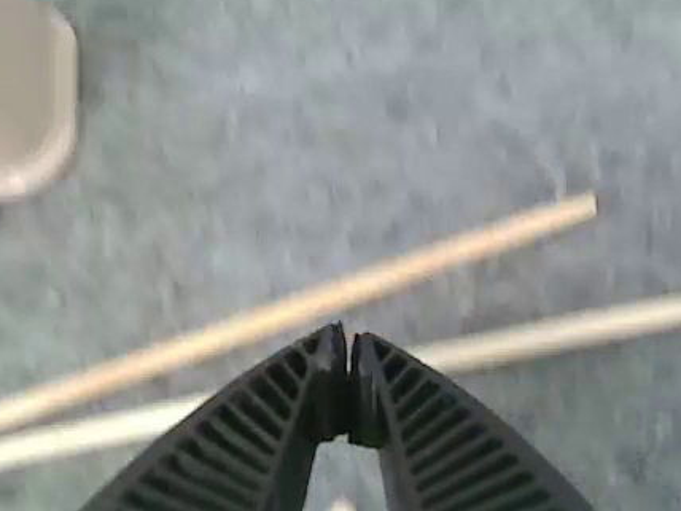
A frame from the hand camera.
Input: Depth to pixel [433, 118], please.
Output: 0.204m
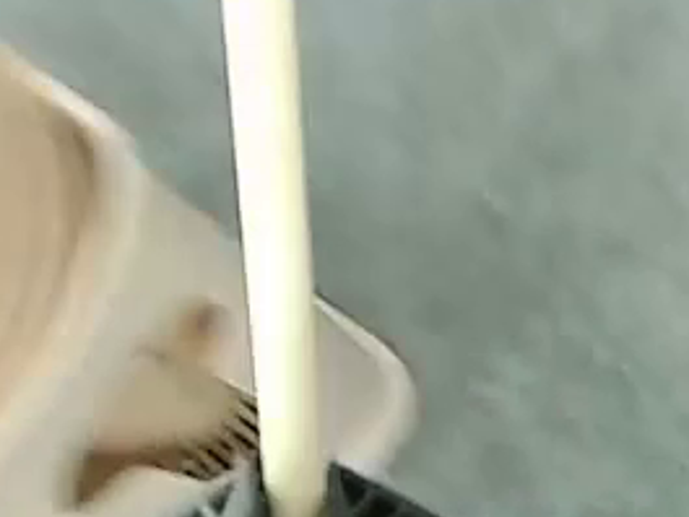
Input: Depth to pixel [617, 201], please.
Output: 0.336m
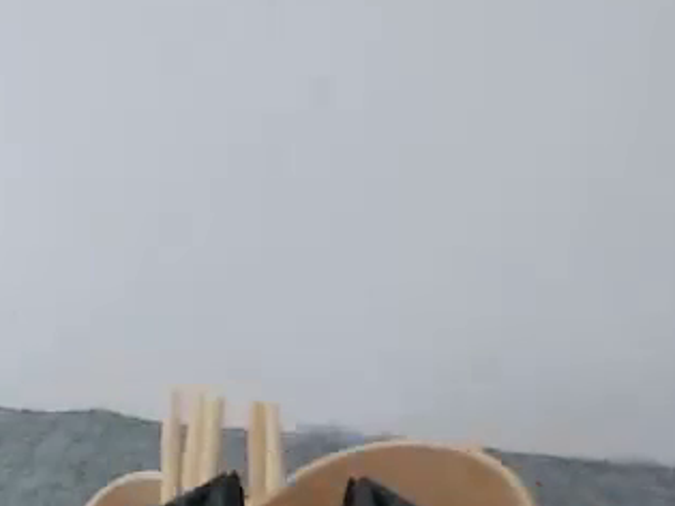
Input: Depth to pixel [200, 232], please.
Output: 0.493m
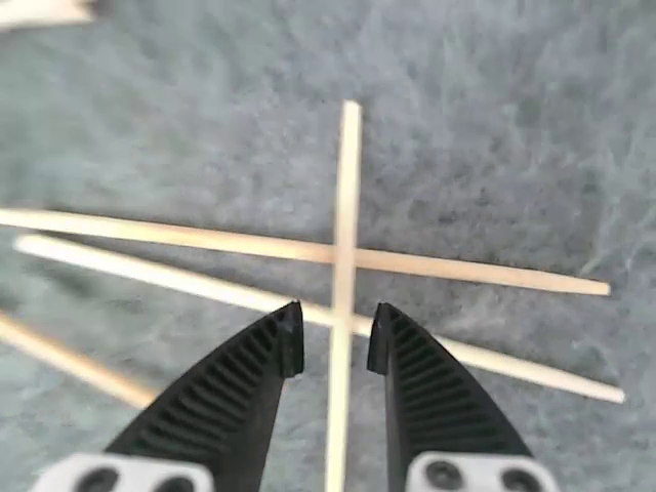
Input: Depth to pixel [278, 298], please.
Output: 0.144m
